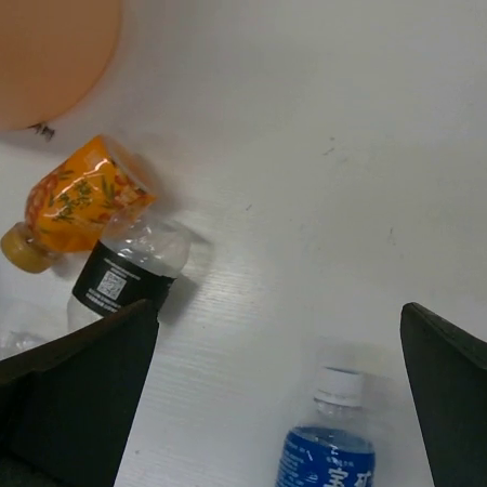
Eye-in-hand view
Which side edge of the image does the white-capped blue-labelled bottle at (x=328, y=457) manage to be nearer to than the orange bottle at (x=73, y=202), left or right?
right
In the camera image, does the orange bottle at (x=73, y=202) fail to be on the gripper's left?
no
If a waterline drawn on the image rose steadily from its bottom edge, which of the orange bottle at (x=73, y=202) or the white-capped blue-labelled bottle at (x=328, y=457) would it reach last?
the orange bottle
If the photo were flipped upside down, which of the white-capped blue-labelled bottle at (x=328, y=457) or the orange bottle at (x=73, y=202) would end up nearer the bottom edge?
the orange bottle
